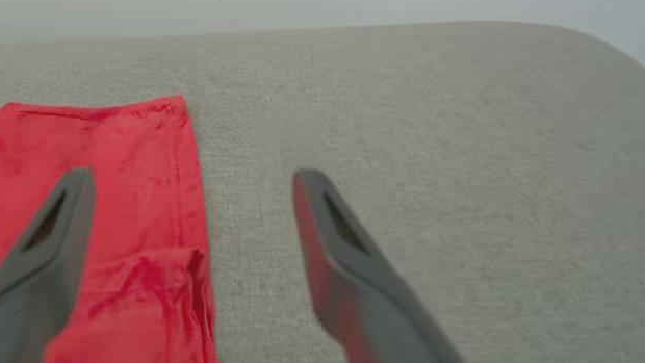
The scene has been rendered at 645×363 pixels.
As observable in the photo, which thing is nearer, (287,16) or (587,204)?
(587,204)

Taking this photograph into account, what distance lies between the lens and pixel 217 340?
0.717 feet

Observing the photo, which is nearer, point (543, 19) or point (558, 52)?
point (558, 52)

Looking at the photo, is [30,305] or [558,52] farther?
[558,52]

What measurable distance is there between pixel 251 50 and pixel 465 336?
0.896 feet

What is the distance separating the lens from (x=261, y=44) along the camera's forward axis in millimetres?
429

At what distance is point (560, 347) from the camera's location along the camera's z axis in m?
0.25

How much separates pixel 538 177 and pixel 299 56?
0.613ft

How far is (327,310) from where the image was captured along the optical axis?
3.58 inches

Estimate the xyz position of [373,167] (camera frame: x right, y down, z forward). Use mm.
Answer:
(28, -8, 311)

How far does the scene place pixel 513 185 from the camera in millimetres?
316

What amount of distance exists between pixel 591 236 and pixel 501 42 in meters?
0.21

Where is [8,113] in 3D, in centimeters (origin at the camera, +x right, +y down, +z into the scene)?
(-21.4, -4.7, 31.4)

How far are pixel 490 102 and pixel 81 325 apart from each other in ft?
0.97

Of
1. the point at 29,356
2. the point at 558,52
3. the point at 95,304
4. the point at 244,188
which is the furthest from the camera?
the point at 558,52

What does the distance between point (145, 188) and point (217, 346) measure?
102mm

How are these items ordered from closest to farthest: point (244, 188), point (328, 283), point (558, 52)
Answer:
point (328, 283), point (244, 188), point (558, 52)

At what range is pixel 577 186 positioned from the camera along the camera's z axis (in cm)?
32.3

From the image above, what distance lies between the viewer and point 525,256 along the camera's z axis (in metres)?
0.28

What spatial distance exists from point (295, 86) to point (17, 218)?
20.9cm

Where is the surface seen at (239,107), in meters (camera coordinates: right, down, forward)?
(-0.055, -0.050, 0.344)

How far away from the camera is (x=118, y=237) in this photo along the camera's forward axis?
0.24 m

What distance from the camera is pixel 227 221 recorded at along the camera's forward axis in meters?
0.27
